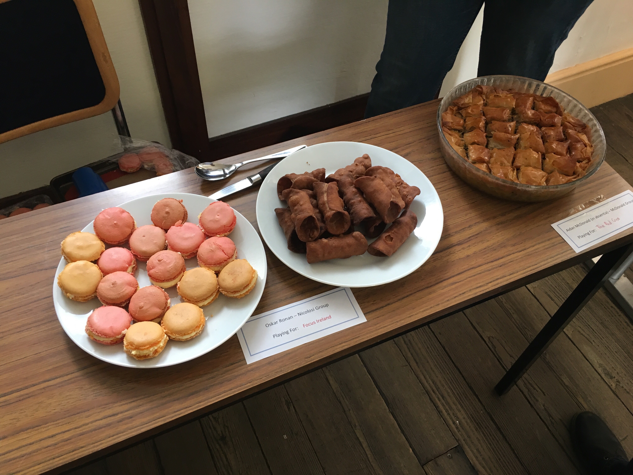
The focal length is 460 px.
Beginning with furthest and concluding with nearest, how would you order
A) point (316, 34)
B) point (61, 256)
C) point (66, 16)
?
point (316, 34), point (66, 16), point (61, 256)

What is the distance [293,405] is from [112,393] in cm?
74

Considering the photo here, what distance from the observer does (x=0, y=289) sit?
0.77 meters

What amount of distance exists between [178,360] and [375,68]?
47.1 inches

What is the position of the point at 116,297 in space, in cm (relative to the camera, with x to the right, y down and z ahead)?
(-30, 9, 69)

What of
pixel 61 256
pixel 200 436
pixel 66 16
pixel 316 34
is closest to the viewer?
pixel 61 256

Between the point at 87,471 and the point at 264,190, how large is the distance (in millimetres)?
925

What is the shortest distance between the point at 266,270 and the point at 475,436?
89 cm

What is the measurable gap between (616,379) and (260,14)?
1.57 metres

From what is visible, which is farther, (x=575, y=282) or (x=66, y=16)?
(x=575, y=282)

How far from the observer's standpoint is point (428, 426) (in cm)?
130

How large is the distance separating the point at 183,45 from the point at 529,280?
112 cm

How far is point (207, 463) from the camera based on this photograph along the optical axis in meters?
1.22

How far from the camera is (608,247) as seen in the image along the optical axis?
0.89 metres

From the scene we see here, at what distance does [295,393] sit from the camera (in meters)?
1.34

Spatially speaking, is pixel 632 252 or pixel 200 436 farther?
pixel 200 436

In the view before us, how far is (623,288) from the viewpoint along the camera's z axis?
157 centimetres

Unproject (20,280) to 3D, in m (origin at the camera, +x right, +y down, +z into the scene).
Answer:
(-0.50, 0.07, 0.78)

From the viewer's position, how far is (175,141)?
1606mm

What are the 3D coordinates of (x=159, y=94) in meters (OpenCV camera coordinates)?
(-0.51, -0.46, 1.48)

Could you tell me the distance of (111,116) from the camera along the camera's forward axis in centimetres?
147

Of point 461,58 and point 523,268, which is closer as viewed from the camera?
point 523,268

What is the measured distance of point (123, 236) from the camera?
2.53ft
